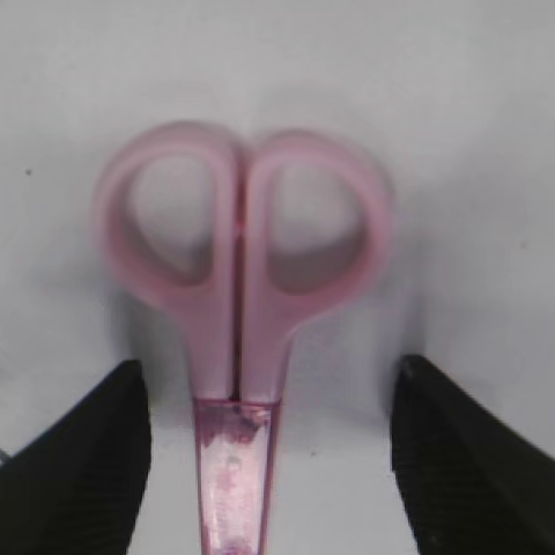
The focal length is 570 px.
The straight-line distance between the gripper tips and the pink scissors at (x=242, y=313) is 17 mm.
